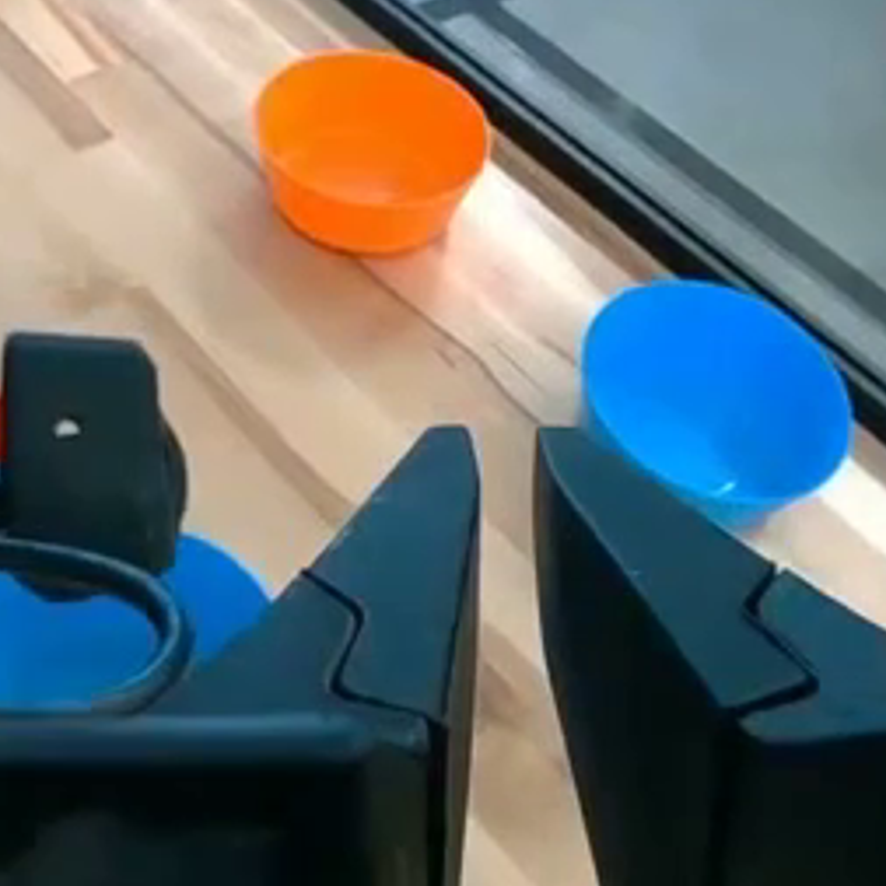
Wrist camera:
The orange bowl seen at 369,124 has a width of 4.6 inches.
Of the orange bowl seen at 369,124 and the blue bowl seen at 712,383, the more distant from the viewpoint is the orange bowl.
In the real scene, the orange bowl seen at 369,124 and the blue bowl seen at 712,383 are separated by 8.9 inches, point to point.
